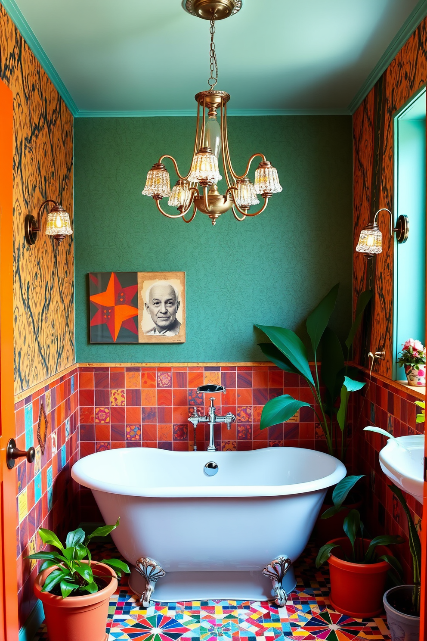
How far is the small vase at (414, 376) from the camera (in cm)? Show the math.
Endpoints: (423, 364), (423, 386)
Physical size ≈ 10.5 cm
Size in pixels = 386 - 364 = 22 px
Focal length ≈ 490 px
Distance from the camera = focal length × physical size / size in pixels = 490 × 10.5 / 22 = 233.9 cm
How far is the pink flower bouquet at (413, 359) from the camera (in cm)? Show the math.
Endpoints: (411, 338), (411, 385)
Physical size ≈ 22.9 cm
Size in pixels = 385 - 338 = 47 px
Distance from the camera = focal length × physical size / size in pixels = 490 × 22.9 / 47 = 238.7 cm
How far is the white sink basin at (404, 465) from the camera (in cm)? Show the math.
Endpoints: (423, 434), (421, 503)
Physical size ≈ 25.4 cm
Size in pixels = √((423 - 421)² + (503 - 434)²) = 69 px
Distance from the camera = focal length × physical size / size in pixels = 490 × 25.4 / 69 = 180.4 cm
